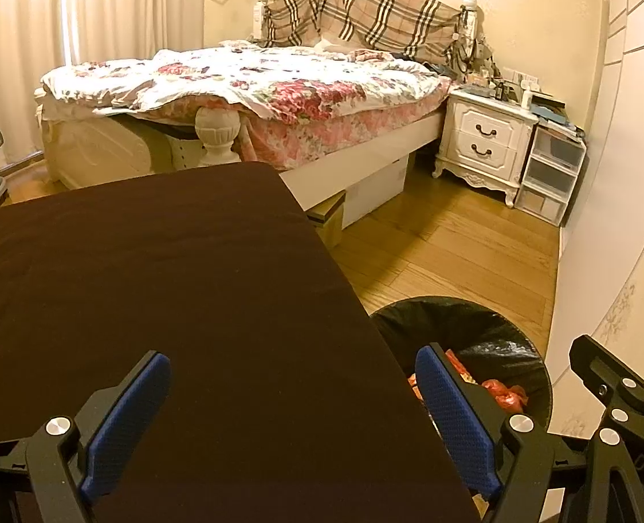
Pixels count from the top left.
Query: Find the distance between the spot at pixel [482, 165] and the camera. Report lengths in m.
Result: It's roughly 1.814 meters from the lens.
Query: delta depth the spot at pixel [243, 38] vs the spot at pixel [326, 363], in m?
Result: Something like 2.533 meters.
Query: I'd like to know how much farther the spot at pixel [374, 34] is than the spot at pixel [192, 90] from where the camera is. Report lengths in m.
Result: by 1.430 meters
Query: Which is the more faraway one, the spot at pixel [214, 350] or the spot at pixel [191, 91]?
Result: The spot at pixel [191, 91] is the farther one.
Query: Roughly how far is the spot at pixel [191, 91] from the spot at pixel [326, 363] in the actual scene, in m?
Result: 0.601 meters
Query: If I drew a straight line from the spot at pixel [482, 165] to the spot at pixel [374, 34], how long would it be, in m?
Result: I'd say 1.162 meters.
